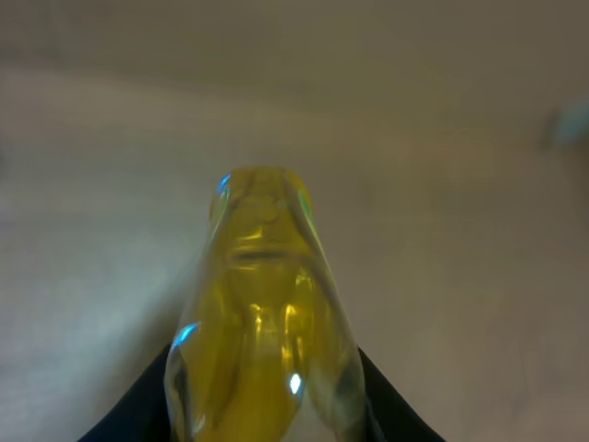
### How far from the camera would you say the spot at 5,323 is? Tell me briefly.
Its depth is about 29.7 cm.

### How far from the camera would you say the spot at 152,117 is? Tell me briefly.
Its depth is about 40.0 cm.

### How far from the camera would you say the spot at 423,75 is? Tell me briefly.
Its depth is about 44.9 cm.

### How far from the camera would you say the spot at 26,111 is? Tell me briefly.
Its depth is about 35.5 cm.

### How far from the camera would you say the spot at 151,198 is? Tell me briefly.
Its depth is about 37.2 cm.

### How far from the camera would you say the spot at 395,271 is? Tell me briefly.
Its depth is about 44.5 cm.

